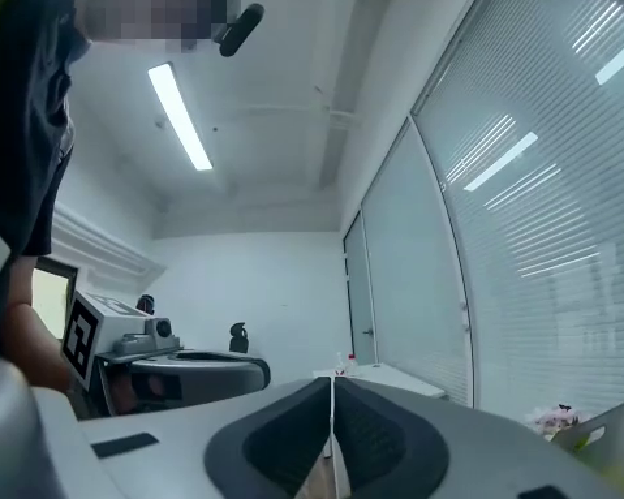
Say which is nearer to the lens: the spot at (266, 111) or the spot at (219, 321). spot at (266, 111)
Under 3 feet from the camera, the spot at (175, 140)? No.
Which would the camera see as farther away: the spot at (261, 136) or the spot at (368, 323)? spot at (261, 136)
So how far away from us is the spot at (318, 137) in this picture? I need it in feet. 7.9
Estimate the distance between the camera and the spot at (183, 130). I need it in feet. 5.1
